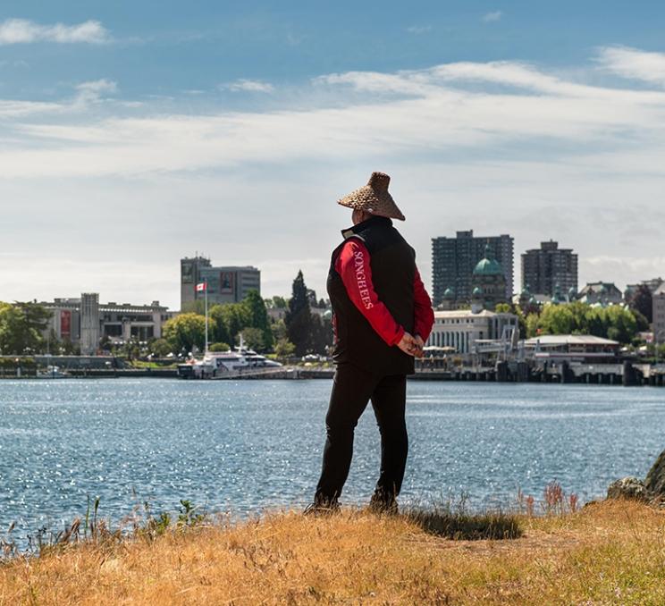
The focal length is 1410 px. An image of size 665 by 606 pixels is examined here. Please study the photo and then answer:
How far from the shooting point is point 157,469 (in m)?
43.5

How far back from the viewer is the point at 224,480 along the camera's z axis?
39.8m

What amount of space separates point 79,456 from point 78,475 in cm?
950

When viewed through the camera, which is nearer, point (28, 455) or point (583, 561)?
point (583, 561)

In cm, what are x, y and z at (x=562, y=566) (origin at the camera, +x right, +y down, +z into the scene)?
(179, 205, 1093)

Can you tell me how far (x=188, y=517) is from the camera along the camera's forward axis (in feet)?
52.9

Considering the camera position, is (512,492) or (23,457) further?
(23,457)

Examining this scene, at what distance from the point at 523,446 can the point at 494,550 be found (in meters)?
49.3

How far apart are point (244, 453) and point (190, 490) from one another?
1712 centimetres

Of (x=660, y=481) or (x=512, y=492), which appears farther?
(x=512, y=492)

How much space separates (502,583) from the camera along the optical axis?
10.5 metres

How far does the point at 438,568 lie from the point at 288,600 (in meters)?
1.51

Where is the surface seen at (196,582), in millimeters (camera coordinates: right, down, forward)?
(-1025, 2101, 10578)

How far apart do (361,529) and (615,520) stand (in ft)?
11.5

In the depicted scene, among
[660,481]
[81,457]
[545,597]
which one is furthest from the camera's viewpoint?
[81,457]

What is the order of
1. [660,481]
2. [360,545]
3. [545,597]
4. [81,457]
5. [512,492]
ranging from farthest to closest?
1. [81,457]
2. [512,492]
3. [660,481]
4. [360,545]
5. [545,597]

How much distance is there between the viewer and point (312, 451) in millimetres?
53531

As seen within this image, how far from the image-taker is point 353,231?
1393cm

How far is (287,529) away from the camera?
500 inches

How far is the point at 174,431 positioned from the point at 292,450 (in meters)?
17.6

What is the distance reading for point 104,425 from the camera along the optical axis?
7875 cm

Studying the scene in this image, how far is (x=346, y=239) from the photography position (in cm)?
1377

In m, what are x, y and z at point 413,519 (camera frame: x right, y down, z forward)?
(0.77, 2.07, 13.42)
